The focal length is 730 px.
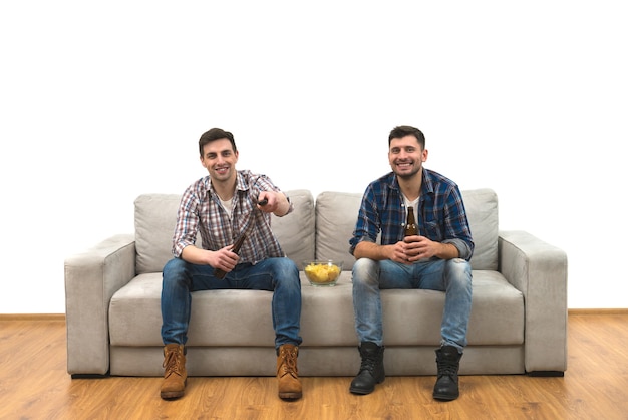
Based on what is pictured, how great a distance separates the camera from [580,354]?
3.40m

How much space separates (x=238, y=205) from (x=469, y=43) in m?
1.69

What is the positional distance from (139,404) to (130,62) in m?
2.02

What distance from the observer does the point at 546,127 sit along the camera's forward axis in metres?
4.05

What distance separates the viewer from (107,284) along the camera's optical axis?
3102 mm

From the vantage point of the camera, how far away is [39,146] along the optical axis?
13.5 ft

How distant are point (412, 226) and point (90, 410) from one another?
1471 millimetres

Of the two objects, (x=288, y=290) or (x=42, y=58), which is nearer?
(x=288, y=290)

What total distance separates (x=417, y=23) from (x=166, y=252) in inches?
71.8

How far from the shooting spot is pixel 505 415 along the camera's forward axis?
8.56ft

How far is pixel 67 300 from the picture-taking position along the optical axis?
3.06m

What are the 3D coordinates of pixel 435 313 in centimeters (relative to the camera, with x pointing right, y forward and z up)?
(51, 303, -43)

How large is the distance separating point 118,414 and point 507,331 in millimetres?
1577

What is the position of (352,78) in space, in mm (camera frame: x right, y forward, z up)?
(211, 3998, 717)

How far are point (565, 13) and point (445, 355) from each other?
219 cm

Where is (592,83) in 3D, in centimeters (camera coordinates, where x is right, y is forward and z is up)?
(155, 405, 70)

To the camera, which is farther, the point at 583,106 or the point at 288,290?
the point at 583,106

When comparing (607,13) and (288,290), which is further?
(607,13)

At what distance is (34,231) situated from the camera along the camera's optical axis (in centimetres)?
418

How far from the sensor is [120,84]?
403cm

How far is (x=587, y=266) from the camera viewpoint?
13.7ft
